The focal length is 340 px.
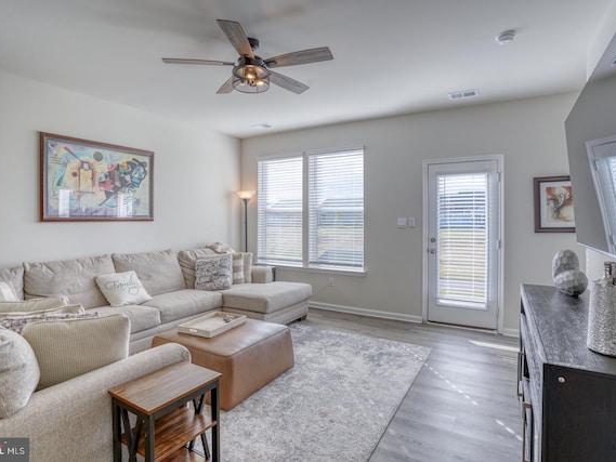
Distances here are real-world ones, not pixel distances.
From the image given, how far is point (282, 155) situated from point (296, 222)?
3.50 ft

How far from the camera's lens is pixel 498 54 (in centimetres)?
276

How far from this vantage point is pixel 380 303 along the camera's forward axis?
15.0ft

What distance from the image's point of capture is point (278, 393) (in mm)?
2537

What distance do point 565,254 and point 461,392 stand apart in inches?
48.7

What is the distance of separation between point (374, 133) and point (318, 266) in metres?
2.04

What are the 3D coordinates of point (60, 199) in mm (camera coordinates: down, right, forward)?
(-318, -2522, 3375)

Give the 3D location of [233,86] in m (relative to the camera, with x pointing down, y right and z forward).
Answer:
(-1.13, -0.58, 2.62)

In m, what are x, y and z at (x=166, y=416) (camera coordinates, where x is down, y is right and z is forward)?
(0.89, -0.68, 1.60)

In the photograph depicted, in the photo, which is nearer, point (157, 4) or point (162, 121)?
point (157, 4)

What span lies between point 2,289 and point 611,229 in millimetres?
3728

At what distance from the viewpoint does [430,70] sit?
3.05m

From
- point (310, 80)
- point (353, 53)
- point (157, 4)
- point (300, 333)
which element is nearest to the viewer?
point (157, 4)

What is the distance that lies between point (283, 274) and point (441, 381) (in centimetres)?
299

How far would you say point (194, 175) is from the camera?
4.83 metres

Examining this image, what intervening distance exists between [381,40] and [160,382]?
2615mm

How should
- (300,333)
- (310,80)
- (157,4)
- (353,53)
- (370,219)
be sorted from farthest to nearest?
(370,219), (300,333), (310,80), (353,53), (157,4)

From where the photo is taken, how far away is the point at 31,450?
1107 millimetres

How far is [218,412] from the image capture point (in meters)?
1.56

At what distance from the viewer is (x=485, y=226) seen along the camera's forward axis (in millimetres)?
3951

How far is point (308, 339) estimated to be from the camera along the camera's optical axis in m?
3.67

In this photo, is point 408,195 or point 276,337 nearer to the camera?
point 276,337

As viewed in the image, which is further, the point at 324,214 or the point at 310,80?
the point at 324,214
